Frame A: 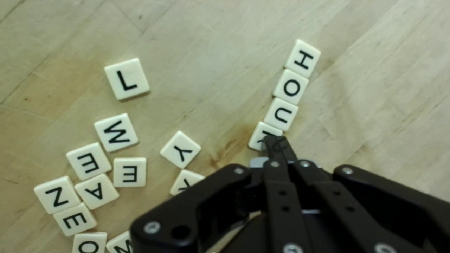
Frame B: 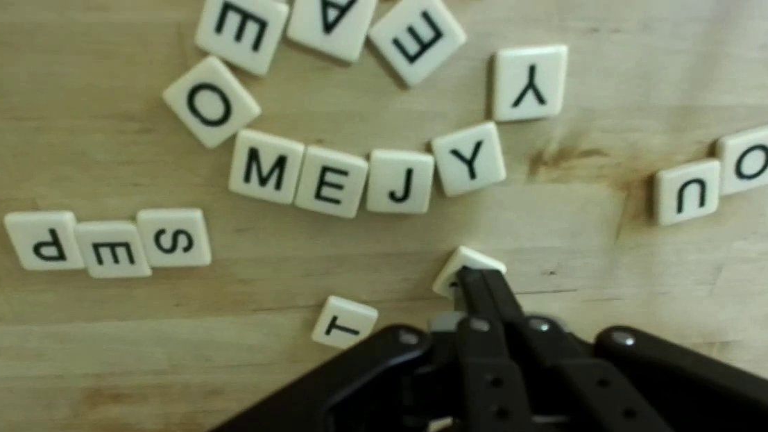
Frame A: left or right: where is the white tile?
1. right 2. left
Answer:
2
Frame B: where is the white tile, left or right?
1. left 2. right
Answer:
1
